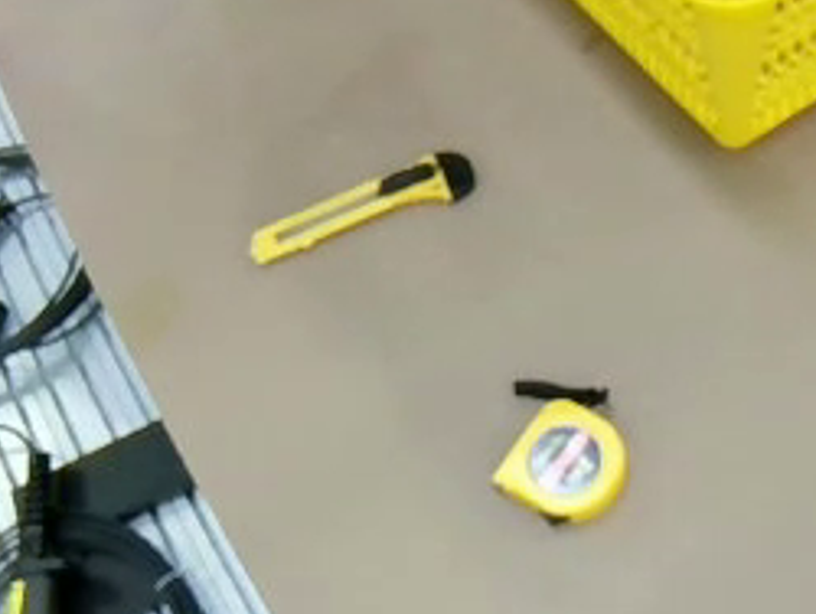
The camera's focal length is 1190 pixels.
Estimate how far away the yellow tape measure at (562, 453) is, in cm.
64.5
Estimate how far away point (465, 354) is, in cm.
67.2
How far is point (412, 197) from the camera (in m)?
0.707
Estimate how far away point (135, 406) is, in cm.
85.7
